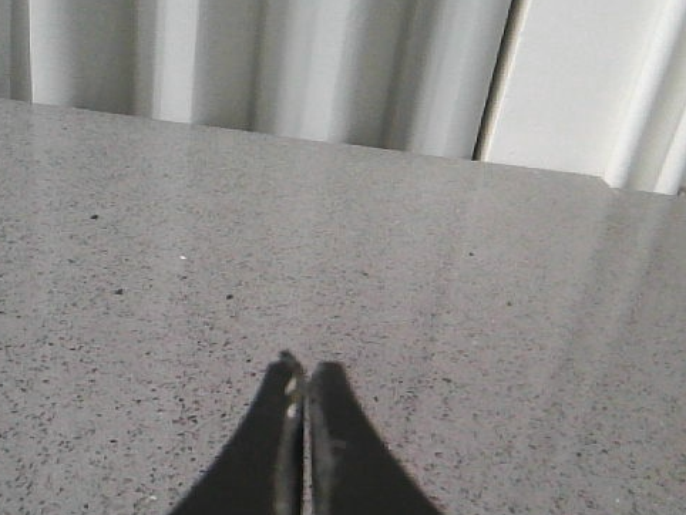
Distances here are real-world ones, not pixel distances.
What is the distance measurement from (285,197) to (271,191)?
14mm

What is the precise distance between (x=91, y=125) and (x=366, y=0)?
10.31 inches

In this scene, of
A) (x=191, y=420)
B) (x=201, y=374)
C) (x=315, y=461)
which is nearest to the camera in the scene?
(x=315, y=461)

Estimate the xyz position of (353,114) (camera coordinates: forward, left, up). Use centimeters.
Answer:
(64.6, -1.0, 13.4)

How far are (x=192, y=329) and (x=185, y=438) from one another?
77 mm

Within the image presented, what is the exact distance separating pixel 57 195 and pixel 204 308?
0.538ft

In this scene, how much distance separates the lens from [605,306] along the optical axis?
0.45 meters

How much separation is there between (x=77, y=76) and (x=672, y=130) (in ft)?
1.78

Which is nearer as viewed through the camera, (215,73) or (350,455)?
(350,455)

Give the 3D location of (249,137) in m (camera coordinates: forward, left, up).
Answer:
(0.627, 0.085, 0.110)

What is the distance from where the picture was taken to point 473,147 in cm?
66.3

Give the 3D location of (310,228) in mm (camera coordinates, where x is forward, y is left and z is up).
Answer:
(480, 22, 20)

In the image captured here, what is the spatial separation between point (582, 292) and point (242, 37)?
0.37 metres

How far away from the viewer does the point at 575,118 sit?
63.9 cm

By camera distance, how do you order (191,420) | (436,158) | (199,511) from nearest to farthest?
(199,511) < (191,420) < (436,158)

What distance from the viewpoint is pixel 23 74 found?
62.7cm

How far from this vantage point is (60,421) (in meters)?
0.29

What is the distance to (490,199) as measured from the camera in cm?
57.6

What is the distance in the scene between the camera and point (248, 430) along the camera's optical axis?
3.55 inches

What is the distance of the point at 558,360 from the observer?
386 millimetres

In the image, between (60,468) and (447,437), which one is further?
(447,437)

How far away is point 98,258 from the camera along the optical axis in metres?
0.40
